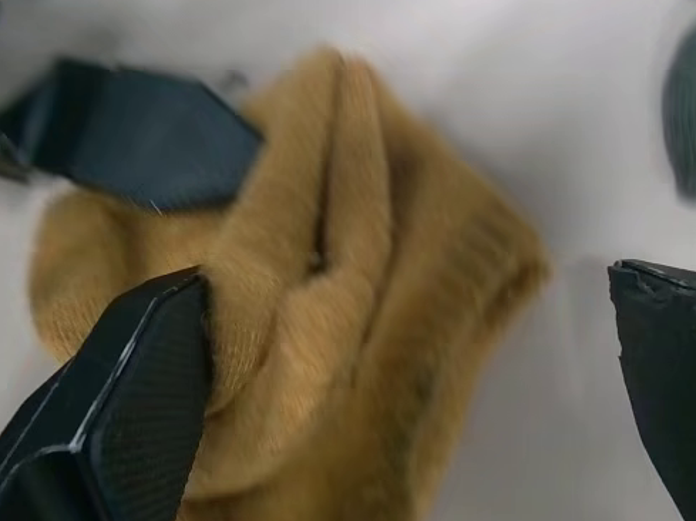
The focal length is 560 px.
whats closer to the camera the mustard sock at (x=330, y=359) or the point at (x=94, y=103)
Use a full sentence. Checking the mustard sock at (x=330, y=359) against the point at (x=94, y=103), the one with less depth is the mustard sock at (x=330, y=359).
Need to know if the point at (x=601, y=80) is further from the camera than the point at (x=44, y=333). Return a boolean. true
Distance of the point at (x=412, y=413) from the lens? Round it. Use a full sentence. By my estimate, the point at (x=412, y=413) is 9 centimeters from the camera.
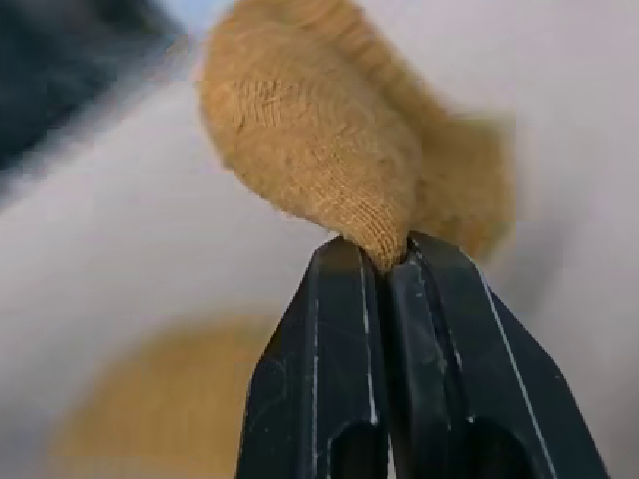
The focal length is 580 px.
whats closer to the camera the mustard sock at (x=314, y=123) or the point at (x=431, y=142)
Use a full sentence. Checking the mustard sock at (x=314, y=123) against the point at (x=431, y=142), the one with less depth is the mustard sock at (x=314, y=123).
Need to know if the point at (x=394, y=349) is further from the camera than the point at (x=353, y=125). Return a boolean. false
Distance of the point at (x=277, y=119) from the lens? Round it. Use a full sentence. By my estimate, the point at (x=277, y=119) is 10 centimeters from the camera.
